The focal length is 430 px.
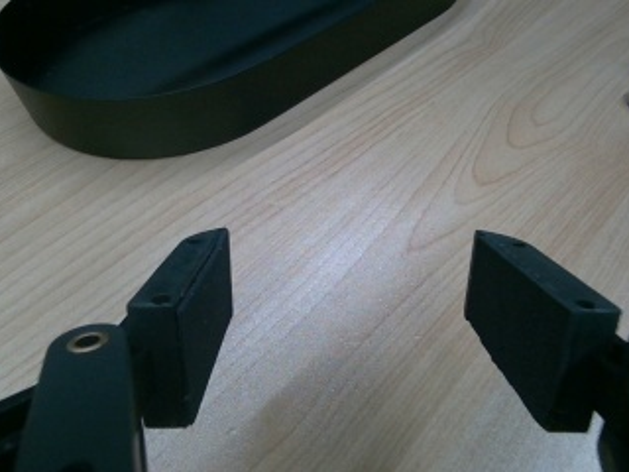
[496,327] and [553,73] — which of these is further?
[553,73]

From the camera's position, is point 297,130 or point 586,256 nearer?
point 586,256

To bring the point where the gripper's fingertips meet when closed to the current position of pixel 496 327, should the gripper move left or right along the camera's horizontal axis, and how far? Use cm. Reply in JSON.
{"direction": "right", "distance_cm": 2.9}

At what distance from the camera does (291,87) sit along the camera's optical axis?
0.20m

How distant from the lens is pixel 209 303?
3.24 inches

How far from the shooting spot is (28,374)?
5.13 inches

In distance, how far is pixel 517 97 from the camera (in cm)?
20.9

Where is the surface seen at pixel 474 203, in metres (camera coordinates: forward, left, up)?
(0.169, -0.063, 0.013)

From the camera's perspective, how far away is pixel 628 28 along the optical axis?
0.25m

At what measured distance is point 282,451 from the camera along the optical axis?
11.7 cm

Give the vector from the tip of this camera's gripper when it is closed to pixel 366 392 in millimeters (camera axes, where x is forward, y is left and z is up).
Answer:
(13, -7, -39)

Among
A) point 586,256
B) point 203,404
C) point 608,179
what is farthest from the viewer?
point 608,179

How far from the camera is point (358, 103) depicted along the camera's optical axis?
209 mm

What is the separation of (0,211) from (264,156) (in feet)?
0.36

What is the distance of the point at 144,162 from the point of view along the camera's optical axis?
0.18 metres

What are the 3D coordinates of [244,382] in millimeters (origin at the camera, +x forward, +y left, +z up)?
(128, 21, -44)

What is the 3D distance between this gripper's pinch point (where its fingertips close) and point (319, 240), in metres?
0.05

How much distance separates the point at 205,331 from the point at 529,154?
0.16 m

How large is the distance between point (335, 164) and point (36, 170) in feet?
0.43

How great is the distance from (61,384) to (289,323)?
0.09 m

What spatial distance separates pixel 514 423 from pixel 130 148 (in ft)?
0.57

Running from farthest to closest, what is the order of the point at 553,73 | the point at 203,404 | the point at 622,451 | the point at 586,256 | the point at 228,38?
the point at 228,38, the point at 553,73, the point at 586,256, the point at 203,404, the point at 622,451

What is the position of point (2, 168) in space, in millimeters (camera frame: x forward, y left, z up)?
(186, 138, 30)

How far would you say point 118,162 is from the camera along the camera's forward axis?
0.609 ft

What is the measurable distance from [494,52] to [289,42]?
11.3cm

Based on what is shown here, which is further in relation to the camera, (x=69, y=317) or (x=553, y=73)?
(x=553, y=73)

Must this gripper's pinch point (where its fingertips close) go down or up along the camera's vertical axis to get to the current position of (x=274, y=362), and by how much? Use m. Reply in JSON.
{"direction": "down", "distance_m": 0.032}
